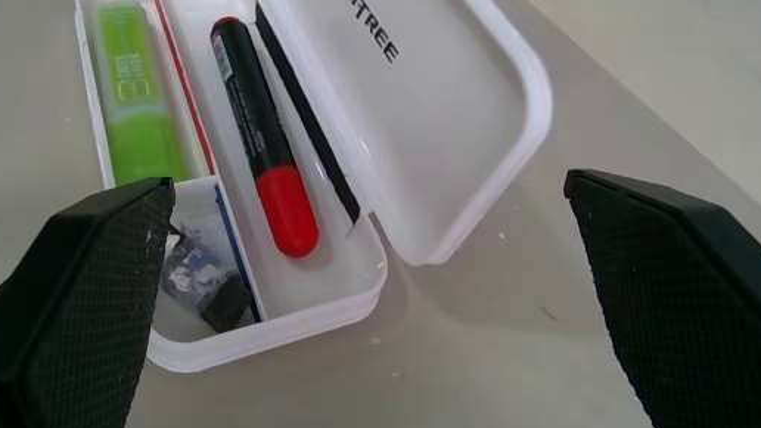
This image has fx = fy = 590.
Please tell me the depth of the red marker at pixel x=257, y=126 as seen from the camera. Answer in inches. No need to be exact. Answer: Approx. 10 in.
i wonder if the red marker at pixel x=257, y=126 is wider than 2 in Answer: No.
